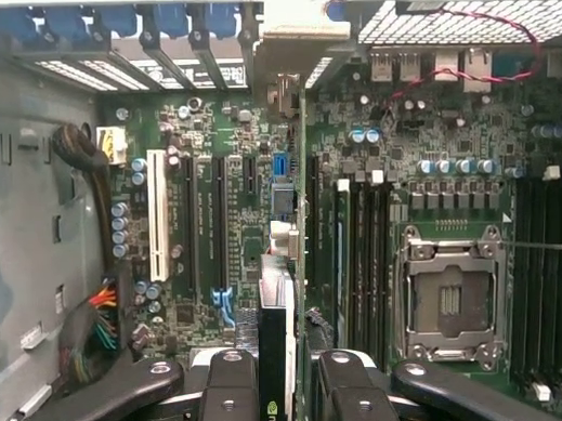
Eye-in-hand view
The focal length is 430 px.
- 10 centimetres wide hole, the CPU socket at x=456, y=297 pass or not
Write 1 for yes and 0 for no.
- 1
